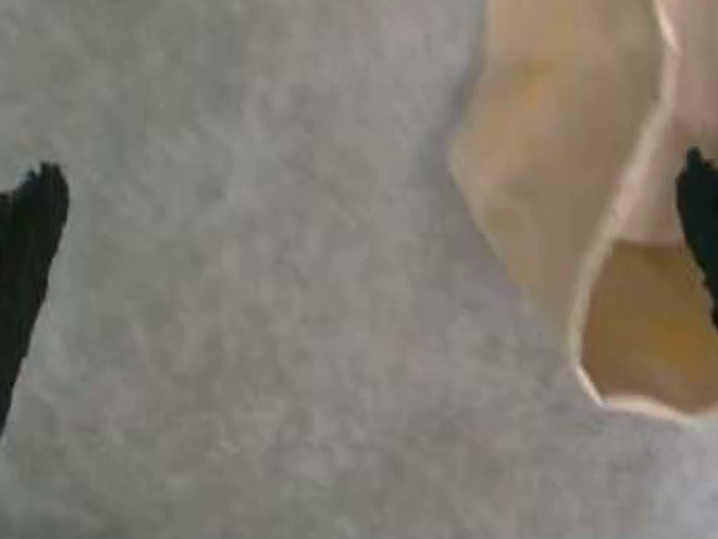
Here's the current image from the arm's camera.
point (303,168) depth (from camera) (inches)	11.3
point (679,443) z-depth (inches)	11.3
distance between point (679,443) and point (303,168) (inches)	6.2
distance point (616,465) to point (246,233) (inches)	6.1
line length point (303,244) to point (291,64) (inches)	2.1
